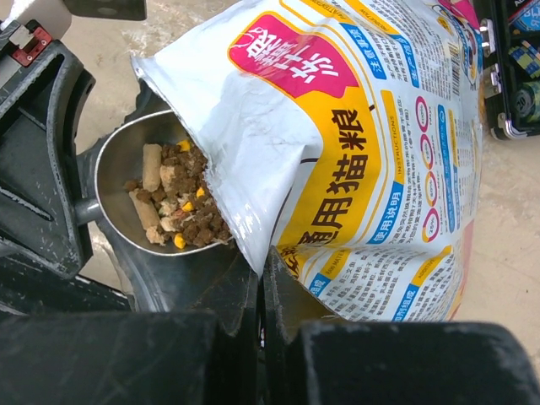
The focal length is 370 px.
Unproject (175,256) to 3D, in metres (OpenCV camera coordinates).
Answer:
(-0.055, 0.031, 0.210)

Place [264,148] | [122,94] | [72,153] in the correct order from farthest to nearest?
[122,94] > [72,153] > [264,148]

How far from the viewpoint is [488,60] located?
364 mm

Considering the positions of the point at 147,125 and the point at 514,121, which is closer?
the point at 147,125

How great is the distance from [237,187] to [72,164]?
13.7 cm

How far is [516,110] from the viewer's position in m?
0.353

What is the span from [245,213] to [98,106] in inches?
13.92

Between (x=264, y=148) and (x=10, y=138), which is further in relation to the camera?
(x=10, y=138)

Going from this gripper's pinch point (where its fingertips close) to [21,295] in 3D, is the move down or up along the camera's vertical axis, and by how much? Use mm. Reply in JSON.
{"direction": "down", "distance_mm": 77}

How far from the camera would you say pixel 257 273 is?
0.362 feet

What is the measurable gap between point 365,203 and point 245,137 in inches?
2.38

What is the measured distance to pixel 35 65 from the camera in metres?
0.176

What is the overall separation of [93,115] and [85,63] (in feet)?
0.186

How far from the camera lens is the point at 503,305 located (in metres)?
0.397

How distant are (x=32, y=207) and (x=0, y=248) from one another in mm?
32

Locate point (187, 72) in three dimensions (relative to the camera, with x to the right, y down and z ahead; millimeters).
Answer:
(-35, -56, 156)

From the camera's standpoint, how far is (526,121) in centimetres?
35.9

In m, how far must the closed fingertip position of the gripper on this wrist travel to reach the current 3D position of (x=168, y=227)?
0.085

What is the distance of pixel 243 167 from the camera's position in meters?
0.124

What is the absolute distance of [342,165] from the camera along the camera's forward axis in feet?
0.473

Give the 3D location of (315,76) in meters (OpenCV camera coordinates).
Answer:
(0.018, -0.049, 0.144)

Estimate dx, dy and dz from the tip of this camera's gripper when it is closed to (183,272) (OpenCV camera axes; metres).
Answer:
(-0.046, 0.013, 0.066)

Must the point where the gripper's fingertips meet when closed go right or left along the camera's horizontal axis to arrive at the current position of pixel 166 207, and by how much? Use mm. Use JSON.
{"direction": "left", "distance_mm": 57}

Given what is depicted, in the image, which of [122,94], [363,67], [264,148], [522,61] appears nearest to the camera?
[264,148]

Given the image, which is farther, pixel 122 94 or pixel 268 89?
pixel 122 94

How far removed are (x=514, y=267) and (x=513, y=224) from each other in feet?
0.156

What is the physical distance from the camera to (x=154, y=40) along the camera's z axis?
0.396m
